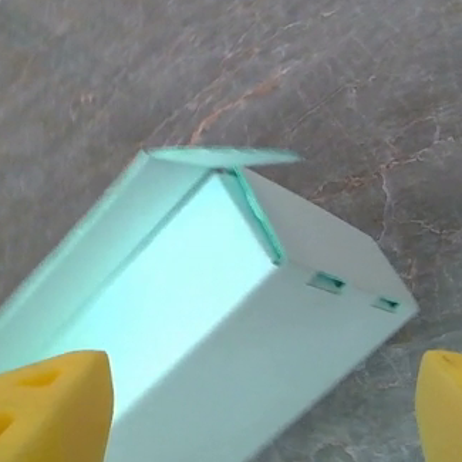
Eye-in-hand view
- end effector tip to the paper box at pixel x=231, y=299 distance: 6.6cm.
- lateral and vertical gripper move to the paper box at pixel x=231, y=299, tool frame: 1.0cm to the left, then 3.1cm down.
